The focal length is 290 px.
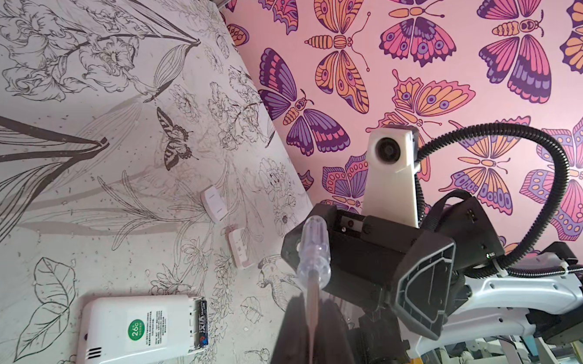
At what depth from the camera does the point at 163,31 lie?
49.5cm

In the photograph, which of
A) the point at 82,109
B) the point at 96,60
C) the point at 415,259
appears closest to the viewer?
the point at 415,259

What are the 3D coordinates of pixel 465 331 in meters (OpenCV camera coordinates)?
(0.271, 0.215, 0.462)

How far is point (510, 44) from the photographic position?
0.60m

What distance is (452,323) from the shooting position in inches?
18.33

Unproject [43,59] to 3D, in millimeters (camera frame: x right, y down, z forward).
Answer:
(-255, -120, 309)

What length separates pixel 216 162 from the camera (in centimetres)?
49.9

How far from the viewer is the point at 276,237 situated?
575mm

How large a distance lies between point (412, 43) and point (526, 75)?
26.3cm

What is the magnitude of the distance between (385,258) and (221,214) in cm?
28.6

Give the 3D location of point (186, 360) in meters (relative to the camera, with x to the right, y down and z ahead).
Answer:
(-0.110, 0.174, 0.337)

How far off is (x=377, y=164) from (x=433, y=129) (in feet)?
1.77

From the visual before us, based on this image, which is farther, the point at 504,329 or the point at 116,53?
the point at 504,329

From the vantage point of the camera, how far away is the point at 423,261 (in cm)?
18.3

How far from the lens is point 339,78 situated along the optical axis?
0.73m

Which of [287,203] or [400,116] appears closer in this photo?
[287,203]

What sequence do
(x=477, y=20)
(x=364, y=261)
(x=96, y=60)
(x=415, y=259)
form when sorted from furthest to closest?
(x=477, y=20) → (x=96, y=60) → (x=364, y=261) → (x=415, y=259)

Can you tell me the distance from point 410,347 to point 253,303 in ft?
0.86

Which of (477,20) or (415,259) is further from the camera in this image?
(477,20)

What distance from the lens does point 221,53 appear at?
2.124 feet

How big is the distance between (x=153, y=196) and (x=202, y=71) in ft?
0.93

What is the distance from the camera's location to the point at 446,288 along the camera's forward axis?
208mm

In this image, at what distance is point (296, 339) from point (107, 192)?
311mm
